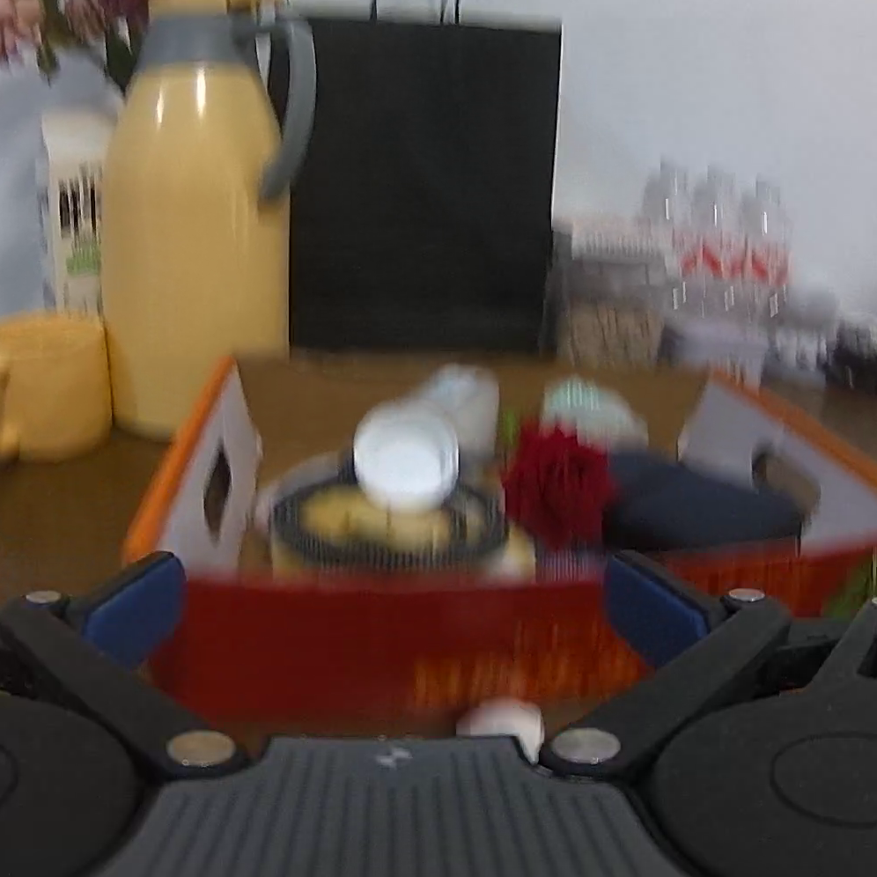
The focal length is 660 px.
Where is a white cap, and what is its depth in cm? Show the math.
Pixel: (407, 444)
Edges: (353, 456), (458, 456)
Size in the image = 458 - 353 = 105 px
True size ≈ 4.2 cm
Distance = focal length × true size / size in the image = 660 × 4.2 / 105 = 26.4 cm
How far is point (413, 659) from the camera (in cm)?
19.7
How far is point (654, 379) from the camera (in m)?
0.419
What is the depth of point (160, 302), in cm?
41.1
